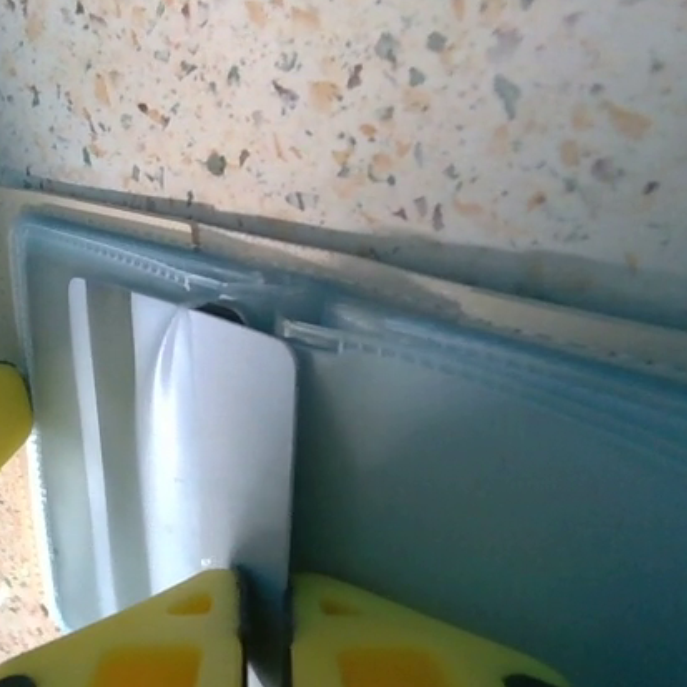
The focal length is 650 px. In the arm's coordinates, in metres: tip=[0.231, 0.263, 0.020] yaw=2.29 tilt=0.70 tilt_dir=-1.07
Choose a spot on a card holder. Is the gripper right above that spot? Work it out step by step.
Card holder: pixel (521, 509)
Spot straight below the gripper: (322, 560)
Error right in the image ≈ 0.031 m
Error up in the image ≈ 0.023 m
Image right, in the arm's axes = (cos(yaw), sin(yaw)) = (cos(2.29), sin(2.29)) = (-0.659, 0.752)
Image up, in the arm's axes = (-sin(yaw), cos(yaw)) = (-0.752, -0.659)
Move = error right · image right + error up · image up = 0.031 · (-0.659, 0.752) + 0.023 · (-0.752, -0.659) = (-0.038, 0.008) m
Target = tip + move = (0.231, 0.263) + (-0.038, 0.008) = (0.193, 0.271) m
Distance to move = √((-0.038)² + 0.008²) = 0.039 m
Lined up (within 0.02 m)? 0.039 ≥ 0.02, so no
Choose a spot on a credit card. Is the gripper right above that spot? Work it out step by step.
Credit card: pixel (223, 441)
Spot straight below the gripper: (322, 560)
Error right in the image ≈ -0.009 m
Error up in the image ≈ 0.023 m
Image right, in the arm's axes = (cos(yaw), sin(yaw)) = (cos(2.29), sin(2.29)) = (-0.659, 0.752)
Image up, in the arm's axes = (-sin(yaw), cos(yaw)) = (-0.752, -0.659)
Move = error right · image right + error up · image up = -0.009 · (-0.659, 0.752) + 0.023 · (-0.752, -0.659) = (-0.011, -0.022) m
Target = tip + move = (0.231, 0.263) + (-0.011, -0.022) = (0.220, 0.241) m
Distance to move = √((-0.011)² + (-0.022)²) = 0.025 m
Lined up (within 0.02 m)? 0.025 ≥ 0.02, so no
